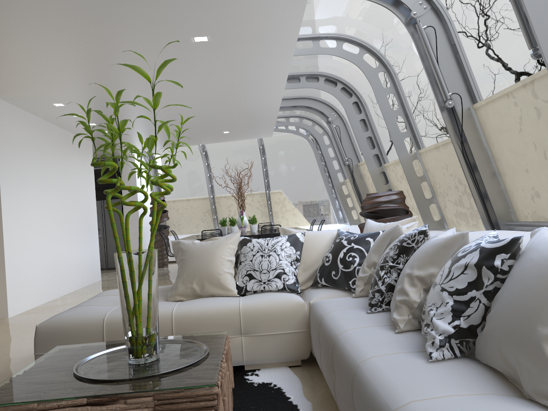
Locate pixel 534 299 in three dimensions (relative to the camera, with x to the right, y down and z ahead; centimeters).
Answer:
(77, 28, 140)

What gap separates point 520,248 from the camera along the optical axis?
166 cm

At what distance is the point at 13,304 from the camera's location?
6.31m

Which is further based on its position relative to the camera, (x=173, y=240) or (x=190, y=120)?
(x=173, y=240)

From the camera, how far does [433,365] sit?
1.67 metres

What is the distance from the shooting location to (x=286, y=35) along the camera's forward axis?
4870 mm

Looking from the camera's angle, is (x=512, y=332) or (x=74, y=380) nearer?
(x=512, y=332)

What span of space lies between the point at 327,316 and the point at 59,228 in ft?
21.5

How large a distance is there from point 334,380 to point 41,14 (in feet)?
12.3

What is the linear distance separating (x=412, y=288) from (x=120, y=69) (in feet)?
15.0

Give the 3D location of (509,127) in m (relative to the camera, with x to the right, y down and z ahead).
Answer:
(1.92, -0.64, 3.88)

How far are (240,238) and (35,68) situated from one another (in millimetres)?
3298

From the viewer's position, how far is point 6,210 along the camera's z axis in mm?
6300

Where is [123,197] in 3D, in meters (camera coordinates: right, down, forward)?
(-0.69, -0.04, 2.17)

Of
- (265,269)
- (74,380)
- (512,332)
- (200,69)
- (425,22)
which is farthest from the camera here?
(200,69)

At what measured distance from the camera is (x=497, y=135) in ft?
13.4

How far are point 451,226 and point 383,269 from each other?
349cm

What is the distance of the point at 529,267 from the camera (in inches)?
59.1

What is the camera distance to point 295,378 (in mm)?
3050

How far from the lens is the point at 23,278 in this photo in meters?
6.62

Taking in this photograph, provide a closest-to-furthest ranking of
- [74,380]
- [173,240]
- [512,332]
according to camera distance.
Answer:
1. [512,332]
2. [74,380]
3. [173,240]

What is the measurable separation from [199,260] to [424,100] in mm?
3281
